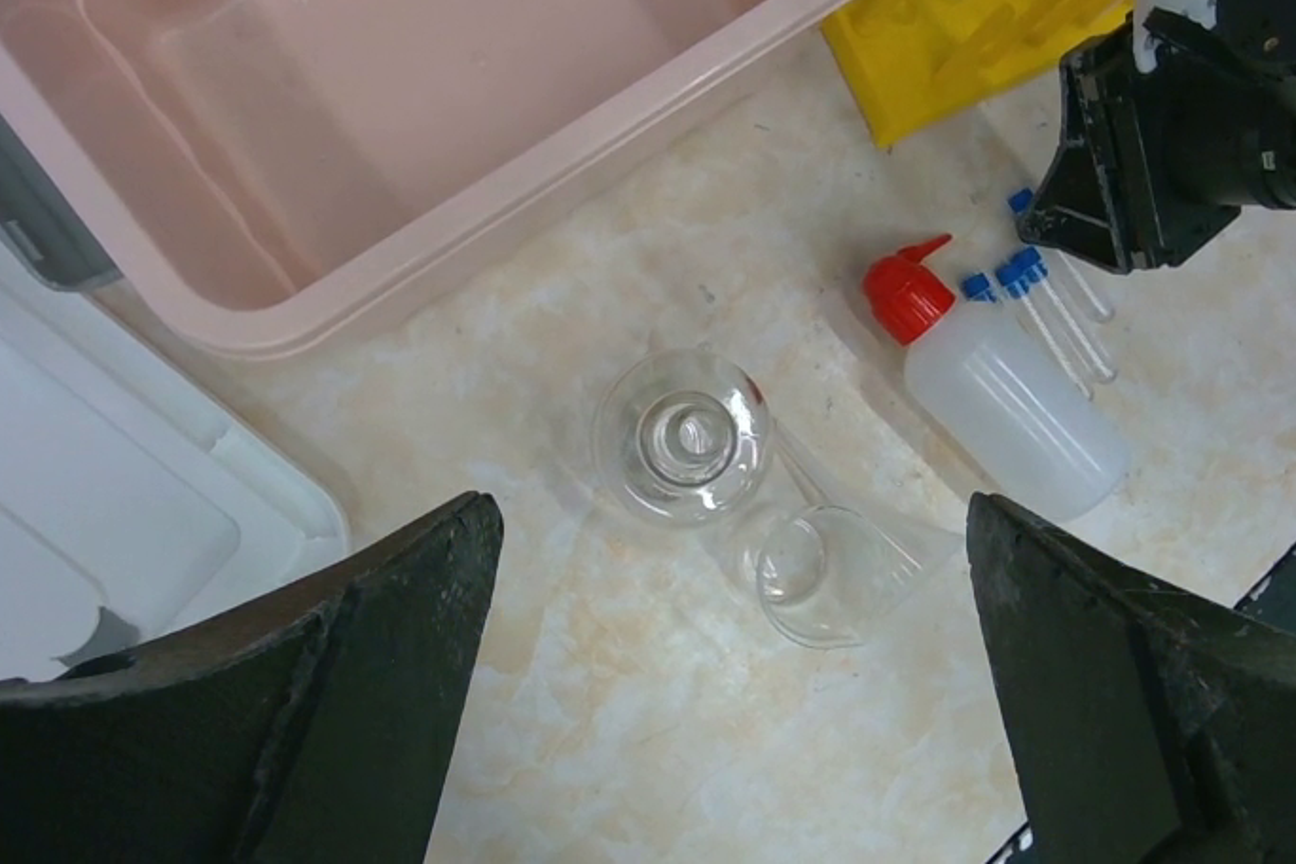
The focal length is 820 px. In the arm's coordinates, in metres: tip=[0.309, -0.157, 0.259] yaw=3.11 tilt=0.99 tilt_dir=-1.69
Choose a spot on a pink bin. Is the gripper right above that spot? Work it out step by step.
Pink bin: at (311, 124)
Going straight down, the gripper lands at: (665, 508)
Gap right in the picture ~ -0.162 m
Gap up in the picture ~ 0.174 m
Picture right, in the arm's axes = (cos(yaw), sin(yaw)) = (cos(3.11), sin(3.11)) = (-1.000, 0.032)
Picture up, in the arm's axes = (-sin(yaw), cos(yaw)) = (-0.032, -1.000)
Move = gap right * picture right + gap up * picture up = -0.162 * (-1.000, 0.032) + 0.174 * (-0.032, -1.000) = (0.156, -0.179) m
Goal = tip + move = (0.309, -0.157) + (0.156, -0.179) = (0.465, -0.336) m
Distance to move = sqrt(0.156**2 + (-0.179)**2) = 0.237 m
Lined up (within 0.02 m)? 0.237 >= 0.02, so no
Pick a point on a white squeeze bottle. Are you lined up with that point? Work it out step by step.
White squeeze bottle: at (986, 381)
Going straight down, the gripper lands at: (665, 508)
Gap right in the picture ~ 0.146 m
Gap up in the picture ~ 0.058 m
Picture right, in the arm's axes = (cos(yaw), sin(yaw)) = (cos(3.11), sin(3.11)) = (-1.000, 0.032)
Picture up, in the arm's axes = (-sin(yaw), cos(yaw)) = (-0.032, -1.000)
Move = gap right * picture right + gap up * picture up = 0.146 * (-1.000, 0.032) + 0.058 * (-0.032, -1.000) = (-0.148, -0.053) m
Goal = tip + move = (0.309, -0.157) + (-0.148, -0.053) = (0.161, -0.210) m
Distance to move = sqrt((-0.148)**2 + (-0.053)**2) = 0.157 m
Lined up (within 0.02 m)? 0.157 >= 0.02, so no
